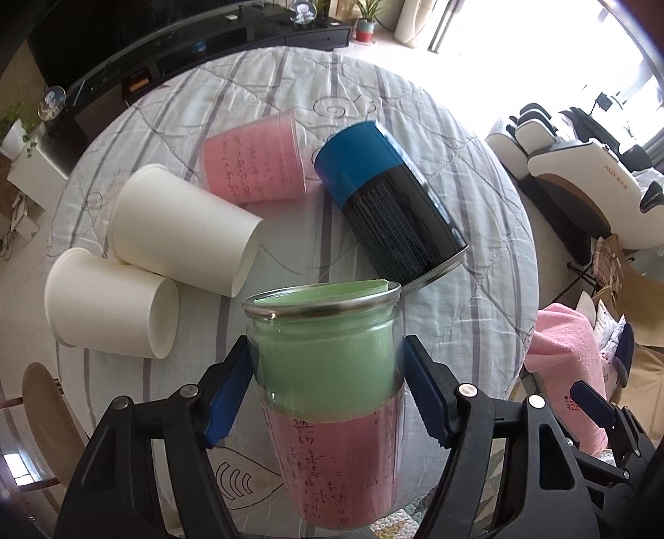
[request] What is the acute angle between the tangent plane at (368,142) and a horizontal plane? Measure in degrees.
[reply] 11
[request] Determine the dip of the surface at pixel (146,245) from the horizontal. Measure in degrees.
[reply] 43
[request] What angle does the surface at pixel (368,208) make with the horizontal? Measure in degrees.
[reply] 60
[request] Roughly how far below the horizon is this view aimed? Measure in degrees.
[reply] 73
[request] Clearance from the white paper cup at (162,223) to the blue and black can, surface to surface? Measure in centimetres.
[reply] 5.1
